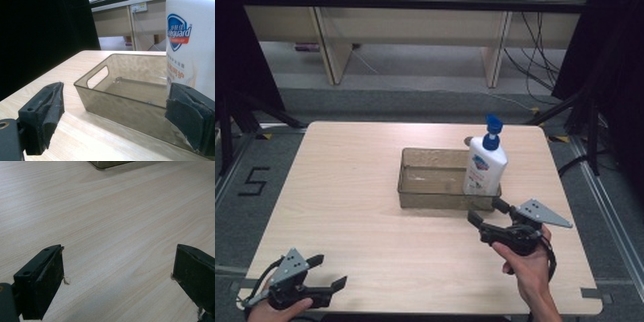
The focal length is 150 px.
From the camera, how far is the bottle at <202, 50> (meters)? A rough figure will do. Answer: 0.14 m
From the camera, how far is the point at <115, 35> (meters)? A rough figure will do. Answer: 1.96 m
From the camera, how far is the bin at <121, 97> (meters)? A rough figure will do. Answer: 0.23 m
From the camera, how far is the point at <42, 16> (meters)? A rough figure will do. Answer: 1.32 m
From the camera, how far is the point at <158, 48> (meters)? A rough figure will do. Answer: 2.13 m
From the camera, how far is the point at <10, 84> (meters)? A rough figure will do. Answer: 1.21 m
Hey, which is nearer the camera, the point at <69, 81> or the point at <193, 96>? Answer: The point at <193, 96>
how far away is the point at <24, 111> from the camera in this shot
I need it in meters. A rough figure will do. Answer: 0.06 m
